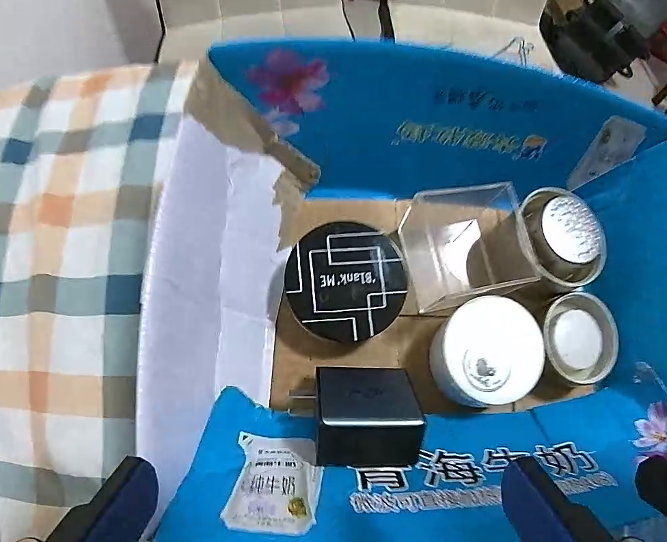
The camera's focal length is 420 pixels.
Input: Depth to the surface at (x=232, y=406), please. Reply in plain English.
Output: Around 22.7 cm.
Input: Which is at less depth: the surface at (x=520, y=451) or the surface at (x=272, y=282)? Reply in plain English.
Output: That would be the surface at (x=520, y=451).
Input: Depth reading at the surface at (x=475, y=476)? Reply in plain English.
Output: 18.8 cm, roughly.
Input: Not the pixel distance, the real one: how far is the surface at (x=602, y=217) from the surface at (x=232, y=406)? Reply in plain English.
Output: Close to 30.0 cm.
Input: Say the depth of the surface at (x=602, y=217). Reply in plain English.
Output: I'd say 27.8 cm.
Input: Quick one: depth of the surface at (x=445, y=510)? Reply in plain English.
Output: 16.1 cm from the camera.
Input: Please give distance of the surface at (x=272, y=282) from the surface at (x=463, y=175). Reply in plain English.
Output: Straight line: 15.3 cm.
Input: For the log: distance between the surface at (x=475, y=476) and the surface at (x=520, y=451)? Reply in plain English.
Output: My estimate is 4.3 cm.
